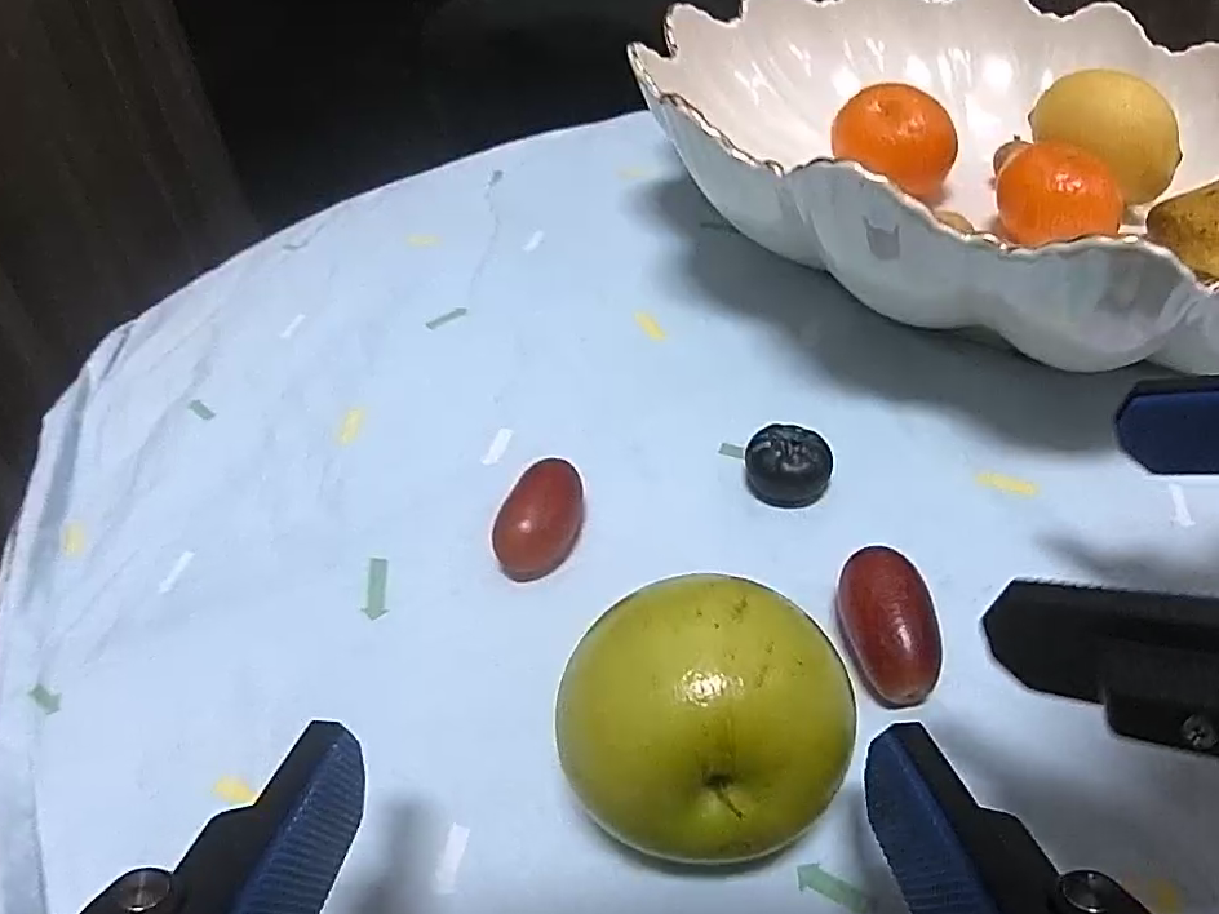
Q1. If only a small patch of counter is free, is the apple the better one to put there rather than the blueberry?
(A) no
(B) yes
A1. (A) no

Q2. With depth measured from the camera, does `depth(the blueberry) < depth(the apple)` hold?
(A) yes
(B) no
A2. (B) no

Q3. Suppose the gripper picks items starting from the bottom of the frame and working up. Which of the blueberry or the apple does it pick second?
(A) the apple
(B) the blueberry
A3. (B) the blueberry

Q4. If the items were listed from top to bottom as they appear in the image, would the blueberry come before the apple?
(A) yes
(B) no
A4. (A) yes

